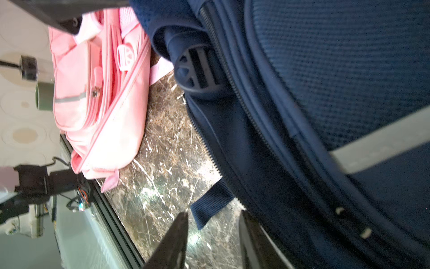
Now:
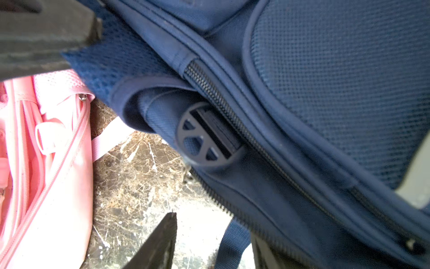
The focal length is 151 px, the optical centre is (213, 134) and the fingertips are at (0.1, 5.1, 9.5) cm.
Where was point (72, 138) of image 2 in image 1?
[137, 61]
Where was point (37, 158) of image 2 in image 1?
[117, 72]
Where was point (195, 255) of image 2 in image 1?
[202, 179]
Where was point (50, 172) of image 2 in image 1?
[122, 84]
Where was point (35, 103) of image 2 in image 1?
[119, 29]
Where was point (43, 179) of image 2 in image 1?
[119, 89]
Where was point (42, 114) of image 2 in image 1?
[122, 38]
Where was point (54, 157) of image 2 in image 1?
[126, 74]
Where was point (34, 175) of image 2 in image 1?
[115, 85]
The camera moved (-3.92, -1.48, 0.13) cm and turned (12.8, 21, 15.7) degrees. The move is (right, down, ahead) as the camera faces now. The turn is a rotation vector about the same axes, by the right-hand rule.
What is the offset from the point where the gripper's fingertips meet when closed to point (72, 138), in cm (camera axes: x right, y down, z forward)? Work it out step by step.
Same point in image 1: (137, 61)
Lens distortion: small
Corrected for the turn = (137, 61) rotated by (-12.8, -21, -15.7) degrees = (39, 119)
Disparity in x = 39 - 72 = -33 px
Pixels from centre = 39 - 213 = -174 px
Depth = (focal length · move right - pixels from centre · move ahead) / disparity = (151 · (-3.92) - (-174) · 0.13) / (-33) = (-591.92 - (-22.62)) / (-33) = -569.3 / (-33) = 17.3 cm
Right of the camera = (x - centre x) · depth / focal length = (72 - 213) · 17.3 / 151 = -16.2 cm
Down from the camera = (y - centre y) · depth / focal length = (138 - 134) · 17.3 / 151 = 0.5 cm
From the fingertips = (right, down, depth) - fingertips = (-16.2, 0.5, 17.3) - (0.1, 5.1, 9.5) = (-16.3, -4.6, 7.8) cm
Between the fingers? no
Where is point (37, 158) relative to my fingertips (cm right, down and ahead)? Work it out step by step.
Same point in image 1: (117, 72)
Lens distortion: small
Corrected for the turn = (117, 72) rotated by (-12.8, -21, -15.7) degrees = (4, 138)
Disparity in x = 4 - 37 = -33 px
Pixels from centre = 4 - 213 = -209 px
Depth = (focal length · move right - pixels from centre · move ahead) / disparity = (151 · (-3.92) - (-209) · 0.13) / (-33) = (-591.92 - (-27.17)) / (-33) = -564.75 / (-33) = 17.1 cm
Right of the camera ≈ -20.1 cm
Down from the camera ≈ 2.6 cm
From the fingertips = (right, down, depth) - fingertips = (-20.1, 2.6, 17.1) - (0.1, 5.1, 9.5) = (-20.2, -2.5, 7.6) cm
Between the fingers? no
